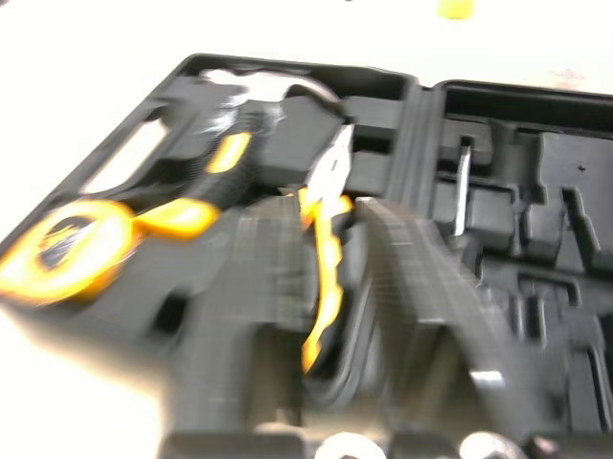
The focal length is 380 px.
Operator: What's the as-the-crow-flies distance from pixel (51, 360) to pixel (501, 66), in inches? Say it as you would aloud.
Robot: Sixteen inches
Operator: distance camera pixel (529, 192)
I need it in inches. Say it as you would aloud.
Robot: Eight inches
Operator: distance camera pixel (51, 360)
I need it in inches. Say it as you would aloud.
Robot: Seven inches
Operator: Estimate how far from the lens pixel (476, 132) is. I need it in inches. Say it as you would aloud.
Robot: Nine inches
